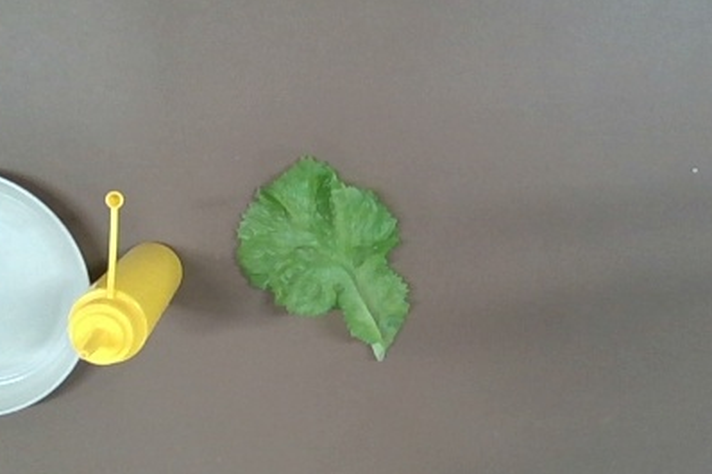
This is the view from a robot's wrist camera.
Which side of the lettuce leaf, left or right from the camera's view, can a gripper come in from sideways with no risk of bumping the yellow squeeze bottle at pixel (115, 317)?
right

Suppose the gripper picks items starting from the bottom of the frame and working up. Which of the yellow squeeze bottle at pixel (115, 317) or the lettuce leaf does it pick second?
the lettuce leaf

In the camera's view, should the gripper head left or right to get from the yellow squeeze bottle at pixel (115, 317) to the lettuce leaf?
right

